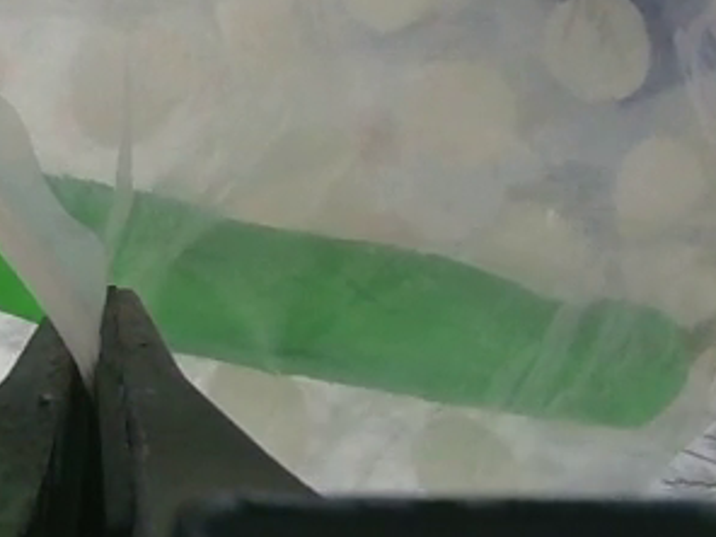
[request] From this vantage point, how far off is the point at column 625, row 39?
[reply] 32.1 centimetres
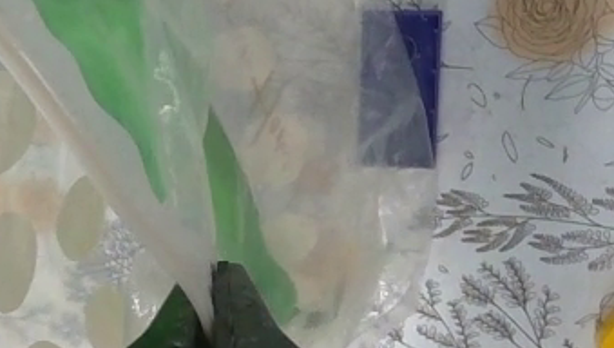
[request] From this vantage point, how far off is the point at column 482, row 13?
[reply] 32.7 centimetres
